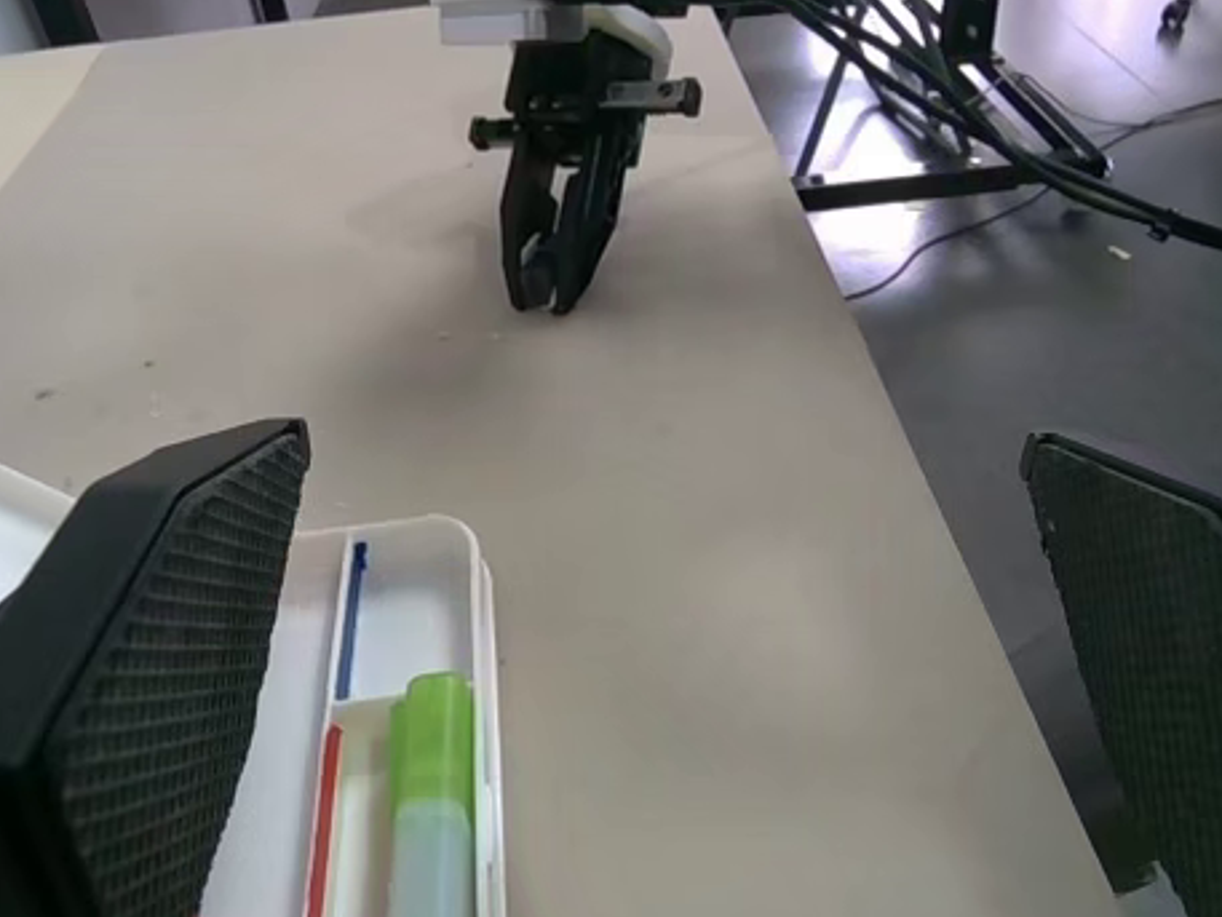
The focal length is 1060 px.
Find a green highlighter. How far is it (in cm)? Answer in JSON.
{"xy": [429, 912], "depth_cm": 20.4}
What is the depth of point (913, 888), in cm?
22.4
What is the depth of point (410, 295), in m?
0.414
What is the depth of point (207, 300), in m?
0.421
